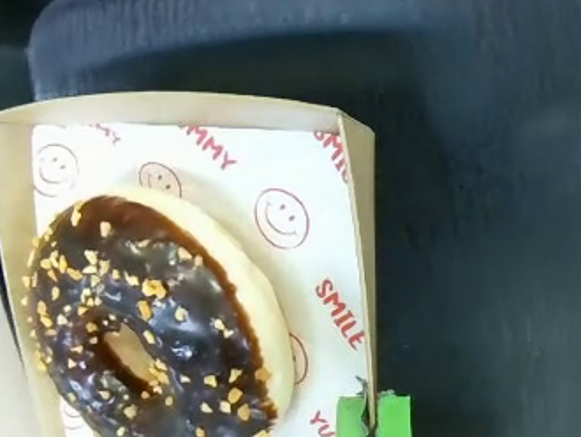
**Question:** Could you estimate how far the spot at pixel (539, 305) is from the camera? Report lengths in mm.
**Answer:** Somewhere near 209 mm.

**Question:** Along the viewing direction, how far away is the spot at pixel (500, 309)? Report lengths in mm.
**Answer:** Around 213 mm.

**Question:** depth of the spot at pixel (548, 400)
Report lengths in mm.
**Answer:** 221 mm, roughly.

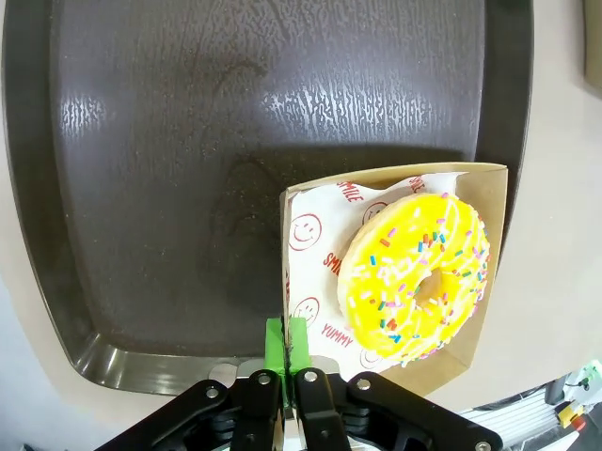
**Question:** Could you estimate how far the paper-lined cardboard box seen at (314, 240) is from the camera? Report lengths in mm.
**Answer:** Somewhere near 150 mm.

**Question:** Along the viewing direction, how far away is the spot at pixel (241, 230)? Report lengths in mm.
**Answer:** Around 192 mm.

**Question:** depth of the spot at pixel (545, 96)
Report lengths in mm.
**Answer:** 180 mm, roughly.

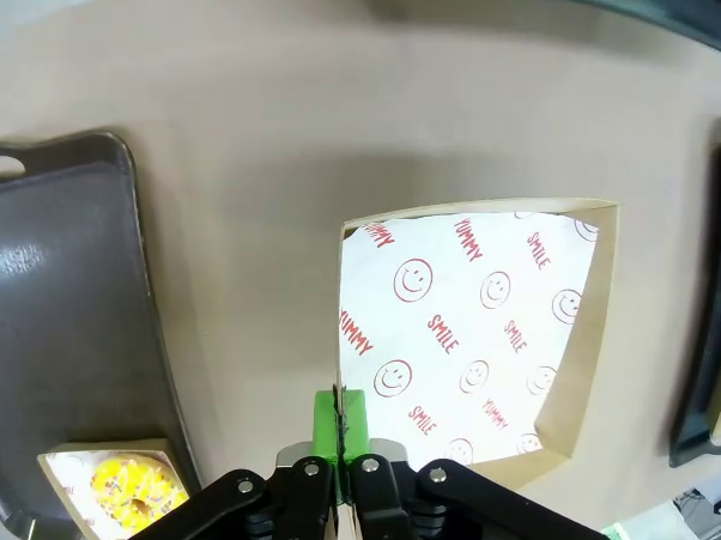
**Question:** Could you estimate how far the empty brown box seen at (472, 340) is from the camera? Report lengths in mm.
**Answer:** Somewhere near 173 mm.

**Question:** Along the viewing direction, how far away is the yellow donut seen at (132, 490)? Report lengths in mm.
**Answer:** Around 283 mm.

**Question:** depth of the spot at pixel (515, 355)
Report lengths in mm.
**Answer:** 184 mm, roughly.

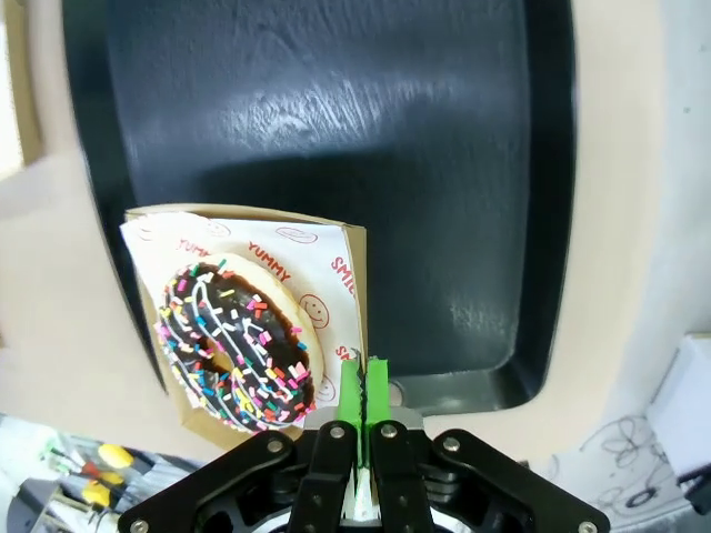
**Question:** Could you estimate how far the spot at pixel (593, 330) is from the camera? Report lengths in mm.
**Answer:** Somewhere near 265 mm.

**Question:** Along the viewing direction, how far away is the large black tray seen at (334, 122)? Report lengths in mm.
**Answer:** Around 209 mm.

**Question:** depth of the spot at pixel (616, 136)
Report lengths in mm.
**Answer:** 201 mm, roughly.

